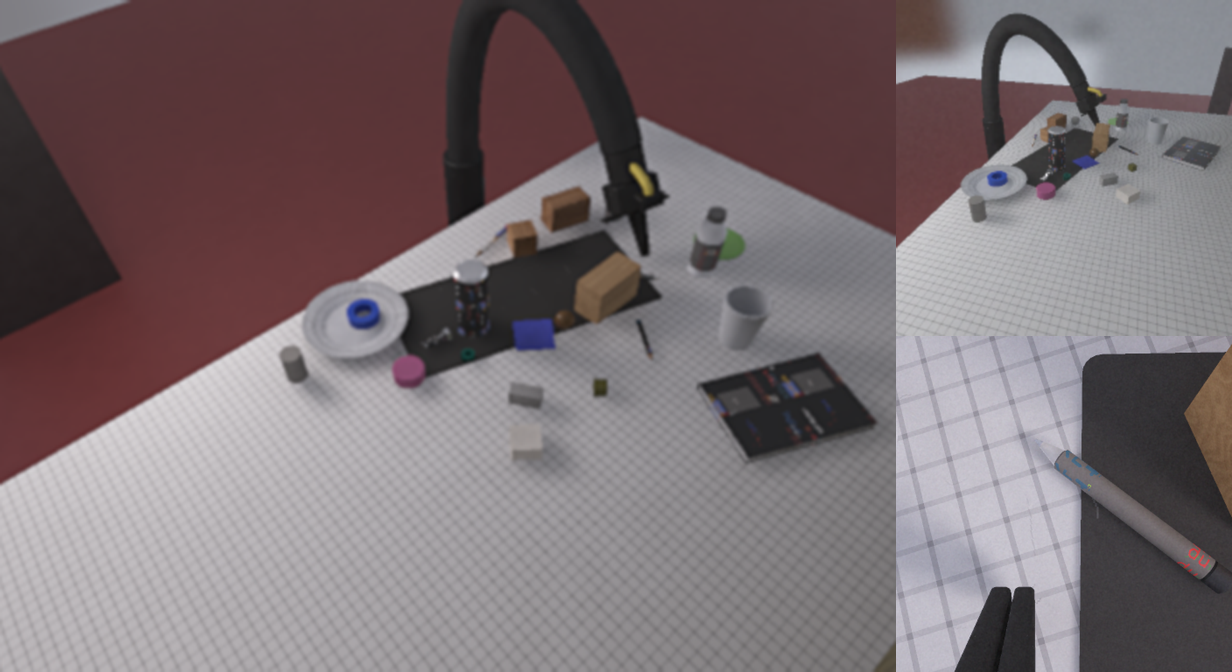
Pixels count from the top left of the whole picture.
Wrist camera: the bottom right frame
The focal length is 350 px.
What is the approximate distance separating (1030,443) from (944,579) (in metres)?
0.062

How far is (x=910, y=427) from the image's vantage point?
14.3cm

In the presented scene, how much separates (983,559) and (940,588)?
0.062 feet

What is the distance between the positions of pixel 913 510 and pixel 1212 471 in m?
0.115

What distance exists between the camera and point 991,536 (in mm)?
134

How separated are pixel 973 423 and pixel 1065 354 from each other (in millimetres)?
48

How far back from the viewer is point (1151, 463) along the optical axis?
0.136 metres

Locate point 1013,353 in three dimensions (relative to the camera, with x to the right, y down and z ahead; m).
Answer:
(-0.021, -0.063, 0.148)

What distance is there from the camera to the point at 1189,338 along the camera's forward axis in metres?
0.146

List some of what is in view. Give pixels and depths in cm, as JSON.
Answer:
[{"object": "pen", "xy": [1140, 519], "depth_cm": 12.3}]

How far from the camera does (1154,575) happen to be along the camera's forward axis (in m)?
0.128

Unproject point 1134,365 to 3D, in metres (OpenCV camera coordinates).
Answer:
(0.028, -0.056, 0.143)

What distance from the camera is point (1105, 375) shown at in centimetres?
14.3

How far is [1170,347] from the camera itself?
0.146 metres

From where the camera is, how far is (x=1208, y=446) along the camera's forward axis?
12.9cm
